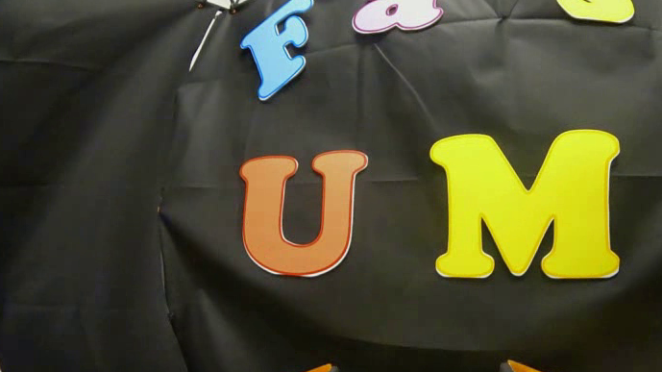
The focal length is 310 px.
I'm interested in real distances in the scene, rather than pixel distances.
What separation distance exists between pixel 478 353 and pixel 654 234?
1.381ft

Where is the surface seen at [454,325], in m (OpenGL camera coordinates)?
(0.208, -0.284, -0.463)

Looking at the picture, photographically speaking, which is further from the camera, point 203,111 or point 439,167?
point 203,111

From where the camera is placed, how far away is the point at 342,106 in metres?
0.630

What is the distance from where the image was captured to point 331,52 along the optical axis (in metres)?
0.661

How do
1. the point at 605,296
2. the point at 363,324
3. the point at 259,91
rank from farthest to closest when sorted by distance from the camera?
the point at 259,91 → the point at 363,324 → the point at 605,296

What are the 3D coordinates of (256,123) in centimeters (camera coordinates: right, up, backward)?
(-18.4, 16.6, -70.5)

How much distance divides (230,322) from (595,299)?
79.9 cm

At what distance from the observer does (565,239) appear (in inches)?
15.25

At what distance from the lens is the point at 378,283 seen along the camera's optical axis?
0.539 metres

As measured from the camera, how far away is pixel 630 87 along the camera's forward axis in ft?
1.084

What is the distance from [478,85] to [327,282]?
0.515m

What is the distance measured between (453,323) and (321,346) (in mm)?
290

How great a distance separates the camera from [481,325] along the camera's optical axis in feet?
1.445

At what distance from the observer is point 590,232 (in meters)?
0.366

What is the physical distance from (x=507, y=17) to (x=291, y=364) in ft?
3.167

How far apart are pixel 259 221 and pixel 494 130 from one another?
0.513 meters

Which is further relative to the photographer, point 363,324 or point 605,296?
point 363,324

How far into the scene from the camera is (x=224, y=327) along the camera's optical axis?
2.226 ft

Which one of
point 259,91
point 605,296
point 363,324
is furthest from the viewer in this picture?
point 259,91

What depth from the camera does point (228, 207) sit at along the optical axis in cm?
70.0

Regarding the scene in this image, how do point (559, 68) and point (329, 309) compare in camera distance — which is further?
point (329, 309)

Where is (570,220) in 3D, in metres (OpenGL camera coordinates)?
(0.385, -0.056, -0.387)
